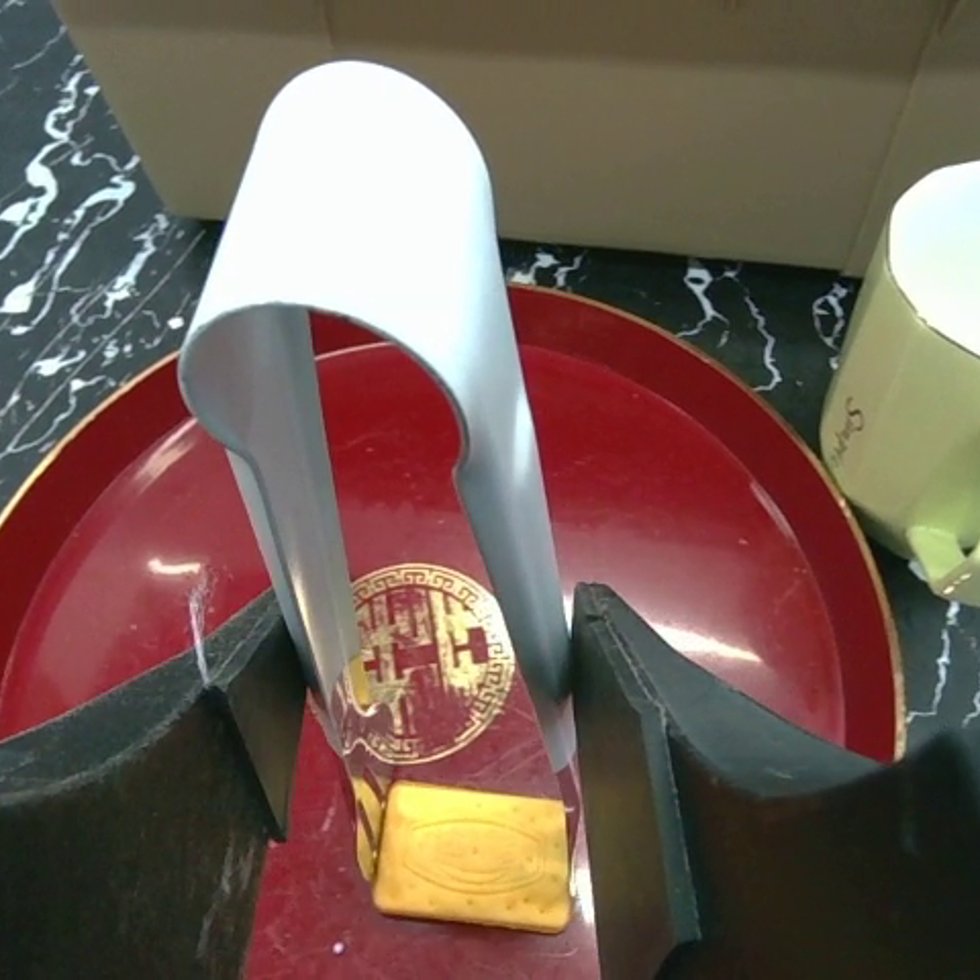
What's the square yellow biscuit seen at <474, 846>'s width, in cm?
3.6 cm

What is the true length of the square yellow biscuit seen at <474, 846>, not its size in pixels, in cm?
5.4 cm

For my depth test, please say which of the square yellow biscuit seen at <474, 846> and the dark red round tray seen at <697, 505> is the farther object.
the dark red round tray

